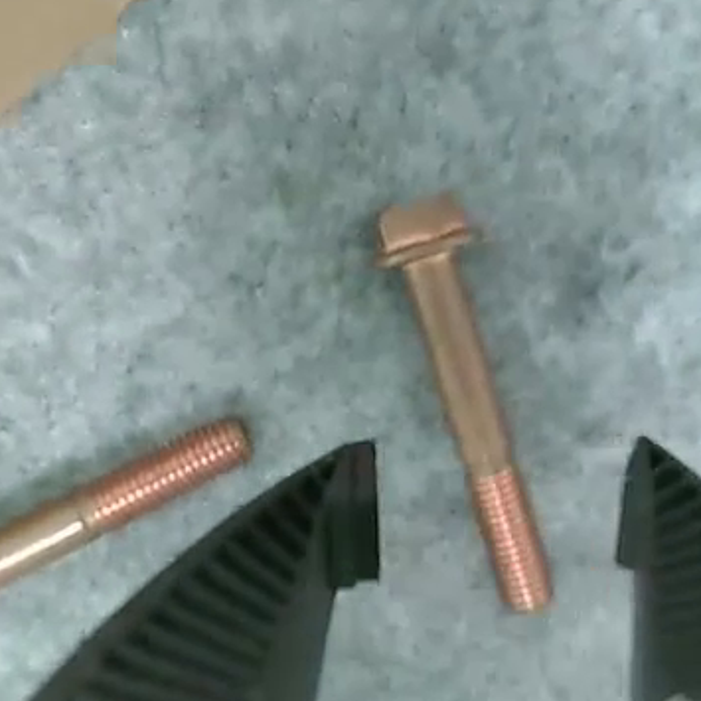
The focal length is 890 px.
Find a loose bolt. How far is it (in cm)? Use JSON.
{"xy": [463, 388], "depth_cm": 15.4}
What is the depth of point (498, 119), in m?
0.163
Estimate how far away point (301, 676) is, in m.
0.098
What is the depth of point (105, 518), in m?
0.151
